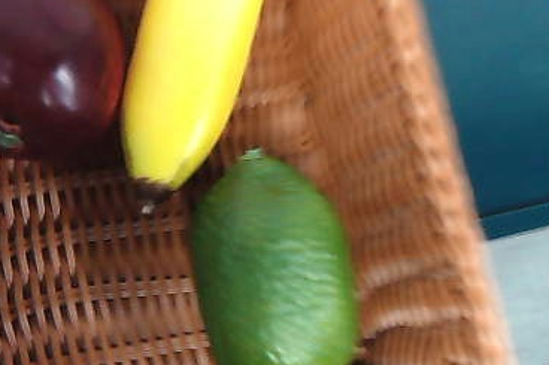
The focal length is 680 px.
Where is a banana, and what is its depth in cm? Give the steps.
Pixel: (202, 17)
Edge pixels: (143, 8), (253, 35)
Span in pixels = sqrt((253 - 143)**2 + (35 - 8)**2) = 113 px
Physical span ~ 3.8 cm
Depth = focal length * physical span / span in pixels = 680 * 3.8 / 113 = 22.9 cm
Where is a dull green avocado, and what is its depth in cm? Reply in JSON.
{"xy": [276, 279], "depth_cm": 20.7}
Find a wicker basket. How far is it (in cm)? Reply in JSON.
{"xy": [433, 167], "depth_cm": 22.6}
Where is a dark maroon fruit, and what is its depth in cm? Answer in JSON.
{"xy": [15, 57], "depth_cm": 19.7}
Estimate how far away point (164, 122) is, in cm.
22.2
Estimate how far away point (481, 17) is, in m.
0.310
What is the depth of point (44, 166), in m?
0.248
